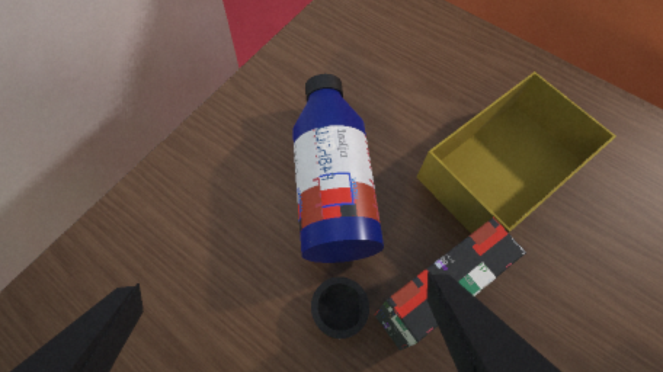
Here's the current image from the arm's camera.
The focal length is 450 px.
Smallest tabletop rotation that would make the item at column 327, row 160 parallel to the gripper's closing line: 87°
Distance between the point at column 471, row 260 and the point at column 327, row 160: 4.3 inches
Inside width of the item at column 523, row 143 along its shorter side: 2.8 inches
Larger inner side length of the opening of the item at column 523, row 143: 4.4 inches
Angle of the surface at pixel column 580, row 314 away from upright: 90°
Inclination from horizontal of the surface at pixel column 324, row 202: 21°
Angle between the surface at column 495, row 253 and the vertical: 90°
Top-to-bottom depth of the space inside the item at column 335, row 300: 0.5 inches
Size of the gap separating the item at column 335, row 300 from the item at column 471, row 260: 0.2 inches
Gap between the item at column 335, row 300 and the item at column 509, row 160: 3.6 inches
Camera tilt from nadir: 23°
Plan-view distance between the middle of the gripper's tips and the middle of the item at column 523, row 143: 8.0 inches
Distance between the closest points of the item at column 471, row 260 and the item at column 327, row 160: 1.1 inches
